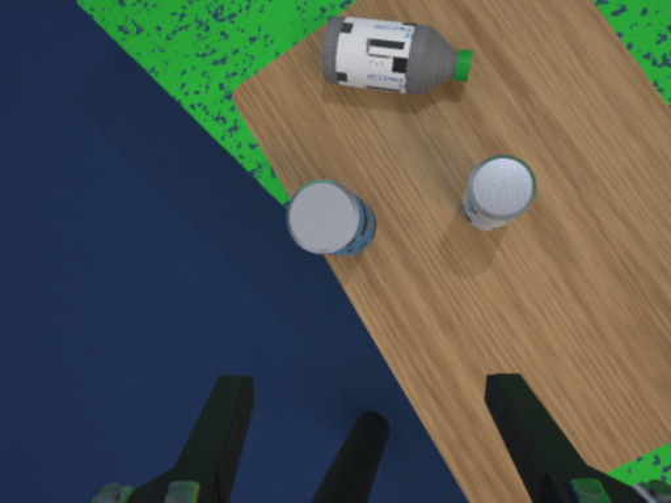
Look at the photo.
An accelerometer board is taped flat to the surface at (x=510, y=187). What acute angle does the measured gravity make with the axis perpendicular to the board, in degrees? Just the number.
0
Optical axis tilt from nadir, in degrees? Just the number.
12
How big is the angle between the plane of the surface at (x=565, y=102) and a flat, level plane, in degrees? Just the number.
0
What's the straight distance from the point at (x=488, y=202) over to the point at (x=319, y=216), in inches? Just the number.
5.6
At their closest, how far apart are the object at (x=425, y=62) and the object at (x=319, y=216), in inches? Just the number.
4.4
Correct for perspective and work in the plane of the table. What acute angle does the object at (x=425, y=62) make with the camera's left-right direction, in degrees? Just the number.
12
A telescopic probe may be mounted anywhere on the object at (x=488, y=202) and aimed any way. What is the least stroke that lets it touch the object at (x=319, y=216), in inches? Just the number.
3.6
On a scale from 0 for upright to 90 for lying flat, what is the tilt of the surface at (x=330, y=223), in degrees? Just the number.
90
